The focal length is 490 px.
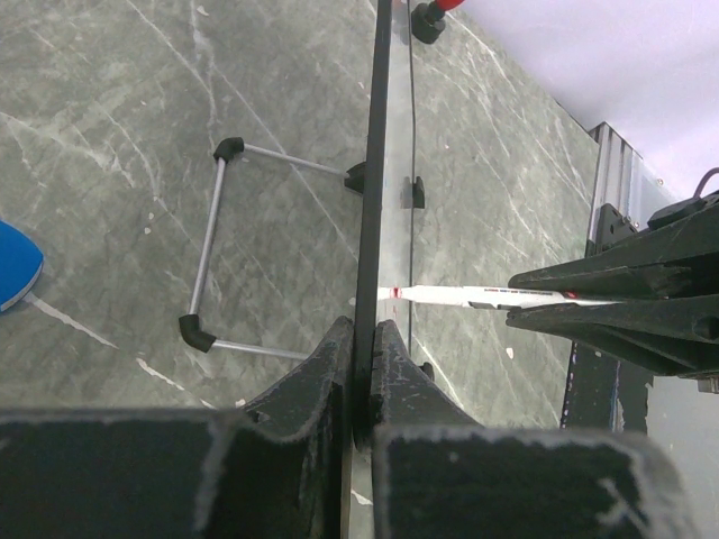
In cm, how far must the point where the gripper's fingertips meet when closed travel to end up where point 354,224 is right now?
24.9

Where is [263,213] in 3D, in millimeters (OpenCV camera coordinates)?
(-68, -40, 351)

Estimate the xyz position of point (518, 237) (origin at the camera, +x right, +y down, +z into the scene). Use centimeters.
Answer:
(16.7, -3.3, 49.9)

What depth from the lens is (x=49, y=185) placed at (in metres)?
0.286

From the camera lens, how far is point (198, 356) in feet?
0.949

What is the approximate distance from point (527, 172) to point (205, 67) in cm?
36.6

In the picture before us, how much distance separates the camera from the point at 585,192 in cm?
61.4

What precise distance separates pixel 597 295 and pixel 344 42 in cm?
37.5

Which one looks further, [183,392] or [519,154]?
[519,154]

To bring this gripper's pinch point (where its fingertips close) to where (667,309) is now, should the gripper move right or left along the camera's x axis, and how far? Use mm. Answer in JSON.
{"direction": "right", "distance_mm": 111}

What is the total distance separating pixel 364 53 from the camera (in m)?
0.487

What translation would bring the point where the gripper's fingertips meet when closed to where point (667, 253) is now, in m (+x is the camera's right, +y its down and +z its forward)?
(0.115, -0.025, 0.029)

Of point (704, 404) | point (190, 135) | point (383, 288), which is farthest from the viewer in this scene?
point (704, 404)

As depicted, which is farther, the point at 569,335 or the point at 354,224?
the point at 354,224

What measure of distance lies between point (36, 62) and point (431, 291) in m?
0.287

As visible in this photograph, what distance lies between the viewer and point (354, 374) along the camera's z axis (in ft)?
0.371

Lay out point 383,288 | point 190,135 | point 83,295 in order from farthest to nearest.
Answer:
point 190,135 → point 83,295 → point 383,288

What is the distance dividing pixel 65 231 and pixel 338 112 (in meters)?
0.242

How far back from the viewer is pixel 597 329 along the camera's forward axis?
20.7 cm

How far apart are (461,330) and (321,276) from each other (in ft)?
0.434

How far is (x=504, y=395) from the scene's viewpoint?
1.317 ft

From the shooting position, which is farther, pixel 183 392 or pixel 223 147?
pixel 223 147

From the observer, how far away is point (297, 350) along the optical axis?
32.2 centimetres

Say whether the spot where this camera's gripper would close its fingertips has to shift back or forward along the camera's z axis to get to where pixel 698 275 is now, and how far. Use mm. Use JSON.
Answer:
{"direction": "forward", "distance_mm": 38}

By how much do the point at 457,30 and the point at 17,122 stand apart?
50.1cm

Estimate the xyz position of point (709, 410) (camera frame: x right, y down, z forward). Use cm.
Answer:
(42.7, 17.2, 55.9)

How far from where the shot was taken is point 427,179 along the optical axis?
0.458m
